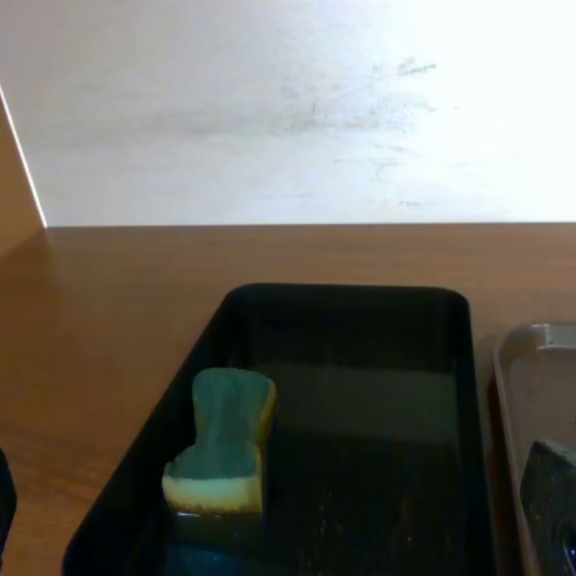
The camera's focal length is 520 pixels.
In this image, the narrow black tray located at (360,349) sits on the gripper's right.
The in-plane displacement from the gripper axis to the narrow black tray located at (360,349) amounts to 6.9 centimetres right and 14.9 centimetres down.
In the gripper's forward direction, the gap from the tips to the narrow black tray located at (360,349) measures 27.4 centimetres.
